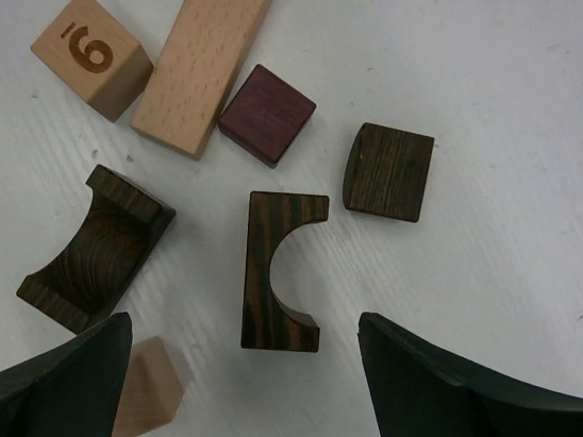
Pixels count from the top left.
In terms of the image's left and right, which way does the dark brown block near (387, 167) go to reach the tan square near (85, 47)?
left
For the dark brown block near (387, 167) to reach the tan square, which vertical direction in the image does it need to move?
up
